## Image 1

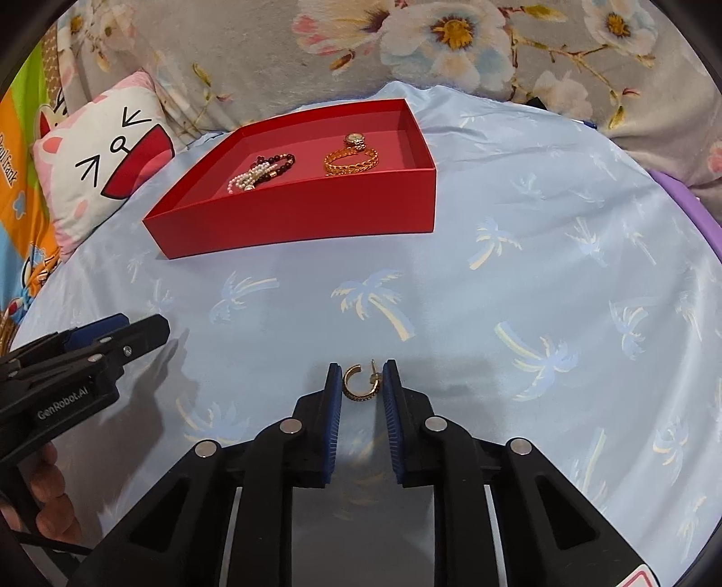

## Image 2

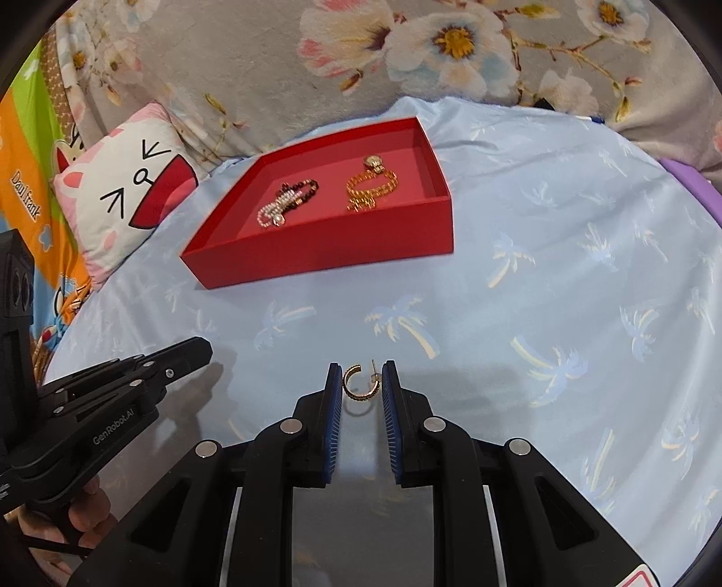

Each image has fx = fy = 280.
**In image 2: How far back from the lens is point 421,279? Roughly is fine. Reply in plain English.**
The depth of point 421,279 is 194 mm.

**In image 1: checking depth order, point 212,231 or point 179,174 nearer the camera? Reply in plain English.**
The nearer to the camera, of point 212,231 and point 179,174, is point 212,231.

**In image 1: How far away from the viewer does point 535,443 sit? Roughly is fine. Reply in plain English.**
As far as I can tell, point 535,443 is 94 mm from the camera.

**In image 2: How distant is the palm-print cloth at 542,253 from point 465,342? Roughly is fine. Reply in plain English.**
The estimated distance from the palm-print cloth at 542,253 to point 465,342 is 101 mm.

